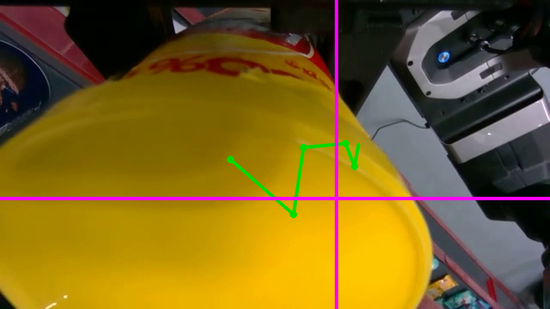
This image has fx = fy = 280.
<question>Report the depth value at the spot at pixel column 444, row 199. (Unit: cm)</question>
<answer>161.9</answer>
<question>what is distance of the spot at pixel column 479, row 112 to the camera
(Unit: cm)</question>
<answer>44.0</answer>
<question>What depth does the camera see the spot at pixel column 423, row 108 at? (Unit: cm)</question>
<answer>45.2</answer>
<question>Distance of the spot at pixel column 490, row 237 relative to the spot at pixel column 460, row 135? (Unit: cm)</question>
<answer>179.6</answer>
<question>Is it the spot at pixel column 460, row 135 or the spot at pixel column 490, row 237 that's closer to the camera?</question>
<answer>spot at pixel column 460, row 135</answer>
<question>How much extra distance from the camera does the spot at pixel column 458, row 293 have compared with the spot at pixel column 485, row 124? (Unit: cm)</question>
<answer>80.9</answer>
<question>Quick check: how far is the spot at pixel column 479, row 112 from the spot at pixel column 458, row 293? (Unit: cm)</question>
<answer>116.3</answer>
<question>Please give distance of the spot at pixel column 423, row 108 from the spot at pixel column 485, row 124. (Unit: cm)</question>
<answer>9.5</answer>
